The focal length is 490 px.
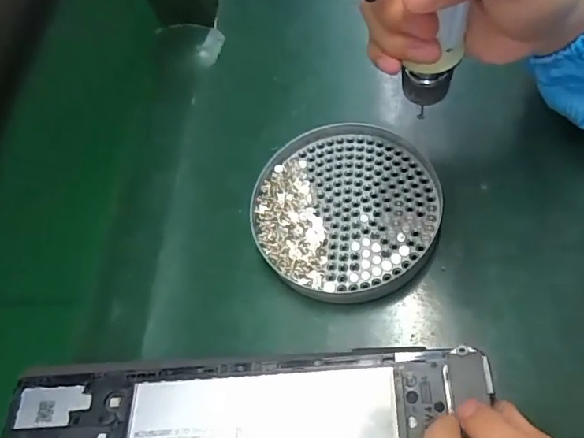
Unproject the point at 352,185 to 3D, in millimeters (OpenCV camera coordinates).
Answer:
(39, -21, 305)

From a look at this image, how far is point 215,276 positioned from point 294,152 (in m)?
0.095

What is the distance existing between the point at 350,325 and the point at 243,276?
7.5cm

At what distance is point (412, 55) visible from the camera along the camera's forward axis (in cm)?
21.3

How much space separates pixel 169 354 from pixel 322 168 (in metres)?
0.144

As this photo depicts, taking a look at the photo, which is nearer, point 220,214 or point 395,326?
point 395,326

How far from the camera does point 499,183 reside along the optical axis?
0.976 ft

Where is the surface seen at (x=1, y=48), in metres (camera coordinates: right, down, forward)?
(-0.646, -0.383, 1.163)

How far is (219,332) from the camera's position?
0.289 meters

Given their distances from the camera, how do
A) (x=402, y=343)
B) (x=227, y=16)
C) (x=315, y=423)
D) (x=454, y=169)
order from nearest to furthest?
(x=315, y=423)
(x=402, y=343)
(x=454, y=169)
(x=227, y=16)

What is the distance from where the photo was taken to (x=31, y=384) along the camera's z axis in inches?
10.66

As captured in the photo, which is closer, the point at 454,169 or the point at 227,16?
the point at 454,169

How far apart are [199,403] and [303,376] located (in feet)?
0.174

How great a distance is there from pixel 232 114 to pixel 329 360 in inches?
7.82

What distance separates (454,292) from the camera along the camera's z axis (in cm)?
27.2

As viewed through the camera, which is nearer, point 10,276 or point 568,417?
point 568,417

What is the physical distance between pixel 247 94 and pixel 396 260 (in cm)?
17.9

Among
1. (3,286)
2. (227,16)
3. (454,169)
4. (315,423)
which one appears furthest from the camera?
(227,16)

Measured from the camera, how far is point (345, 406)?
0.232 m

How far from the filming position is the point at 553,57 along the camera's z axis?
238 millimetres

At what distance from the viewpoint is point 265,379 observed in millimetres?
247

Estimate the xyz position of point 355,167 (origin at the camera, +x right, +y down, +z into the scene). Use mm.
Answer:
(41, -33, 311)

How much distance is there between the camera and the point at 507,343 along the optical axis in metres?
0.254
